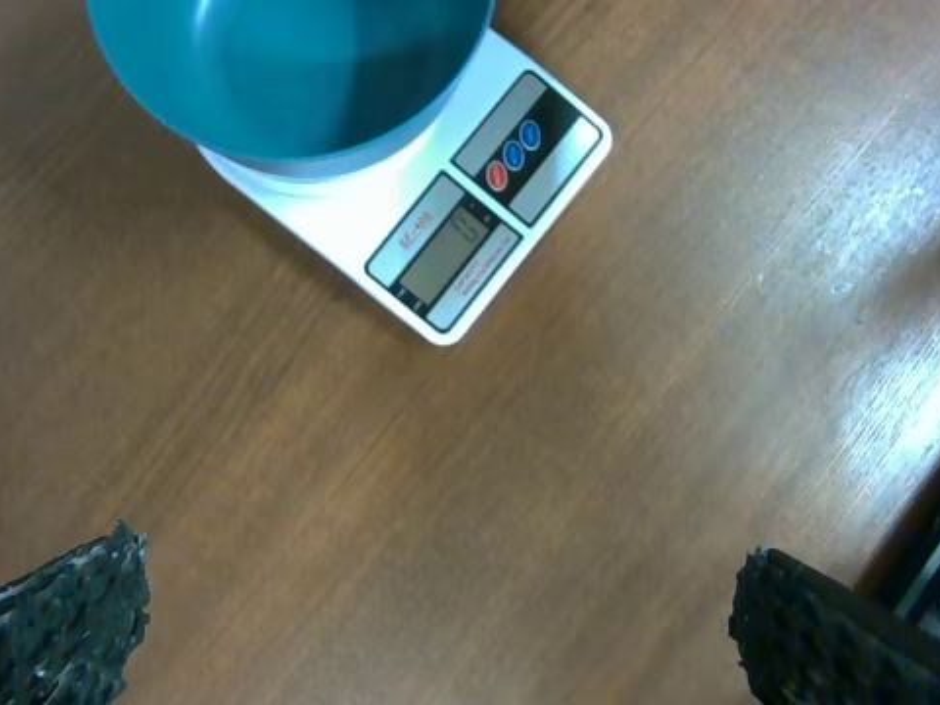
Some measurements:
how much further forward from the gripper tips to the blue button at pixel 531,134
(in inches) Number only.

11.2

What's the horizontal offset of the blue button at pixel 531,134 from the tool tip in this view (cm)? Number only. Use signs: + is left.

-4.3

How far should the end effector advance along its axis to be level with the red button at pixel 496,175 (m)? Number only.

0.273

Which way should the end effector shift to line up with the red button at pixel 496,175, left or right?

right

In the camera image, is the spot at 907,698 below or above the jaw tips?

below

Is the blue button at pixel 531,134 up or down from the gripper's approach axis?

up

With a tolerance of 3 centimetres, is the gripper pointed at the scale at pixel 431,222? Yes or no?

yes

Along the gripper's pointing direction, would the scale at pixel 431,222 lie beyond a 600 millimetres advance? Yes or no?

no

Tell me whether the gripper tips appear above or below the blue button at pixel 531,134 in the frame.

below

